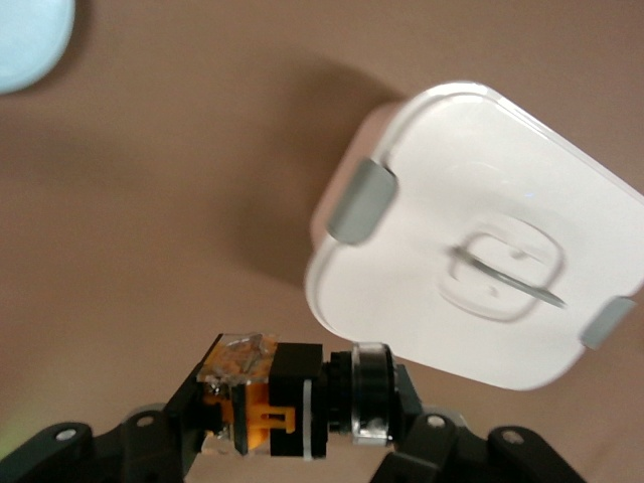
Prompt: Is it the spot at 559,222 or the orange switch near 293,398 that's closer to the camera? Reply in plain English.
Response: The closer one is the orange switch near 293,398.

Prompt: which is deeper the spot at 572,87 or the spot at 74,39
Reply in plain English.
Response: That would be the spot at 572,87.

Prompt: what depth is the spot at 168,378 at
In centimeters, please. Reply in plain English.
Response: I'd estimate 52.0 centimeters.

Prompt: Let me know the depth of the spot at 262,17. In centimeters, please. Reply in plain English.
Response: The camera is 36.5 centimeters from the spot at 262,17.

Prompt: From this vantage point, how far off is the spot at 585,223 (centimeters)? Reply in plain English.
Response: About 35.0 centimeters.

Prompt: Estimate the distance between the camera and the spot at 583,180. In centimeters, please. Reply in plain English.
Response: Roughly 32.9 centimeters from the viewpoint.

Prompt: Taking depth into account, what's the distance between the spot at 168,378 and the orange switch near 293,398 (centimeters)? Reply in plain English.
Response: Close to 46.4 centimeters.

